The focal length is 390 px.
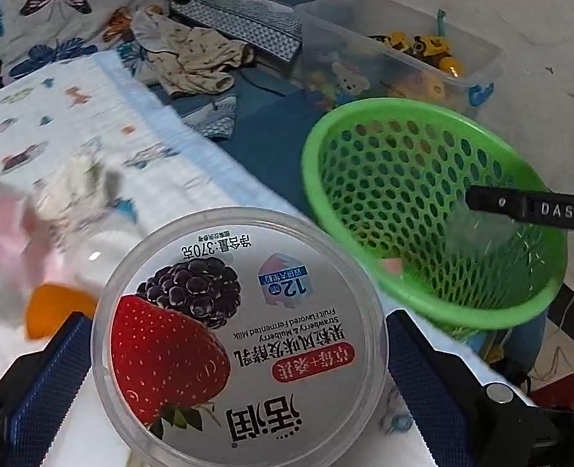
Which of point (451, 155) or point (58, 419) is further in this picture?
point (451, 155)

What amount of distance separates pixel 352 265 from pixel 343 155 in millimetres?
300

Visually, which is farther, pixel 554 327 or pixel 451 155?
pixel 554 327

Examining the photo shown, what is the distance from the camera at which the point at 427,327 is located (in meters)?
0.241

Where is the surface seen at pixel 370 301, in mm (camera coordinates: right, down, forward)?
(26, 21, 117)

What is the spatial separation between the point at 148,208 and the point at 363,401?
237 mm

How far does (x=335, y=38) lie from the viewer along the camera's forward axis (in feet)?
2.459

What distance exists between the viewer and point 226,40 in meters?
1.001

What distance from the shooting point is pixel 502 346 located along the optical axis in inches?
21.15

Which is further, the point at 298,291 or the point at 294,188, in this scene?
the point at 294,188

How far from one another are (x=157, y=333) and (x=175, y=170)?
0.236m

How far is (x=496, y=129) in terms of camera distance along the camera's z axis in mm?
871

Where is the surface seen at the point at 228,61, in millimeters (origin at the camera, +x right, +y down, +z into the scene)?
(-155, -476, 998)

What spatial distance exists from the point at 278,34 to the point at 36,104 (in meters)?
0.720

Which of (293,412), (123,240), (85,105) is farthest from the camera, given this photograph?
(85,105)

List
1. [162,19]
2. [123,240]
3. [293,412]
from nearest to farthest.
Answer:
1. [293,412]
2. [123,240]
3. [162,19]

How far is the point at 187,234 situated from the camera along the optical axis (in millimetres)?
120

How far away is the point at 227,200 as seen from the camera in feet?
0.981

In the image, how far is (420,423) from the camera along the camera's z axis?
0.292 ft

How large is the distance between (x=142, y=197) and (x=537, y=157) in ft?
3.039

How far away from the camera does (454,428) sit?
0.073m

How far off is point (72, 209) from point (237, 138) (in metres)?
0.620

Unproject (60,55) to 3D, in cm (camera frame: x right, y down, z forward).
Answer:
(-61.8, -49.2, 86.3)
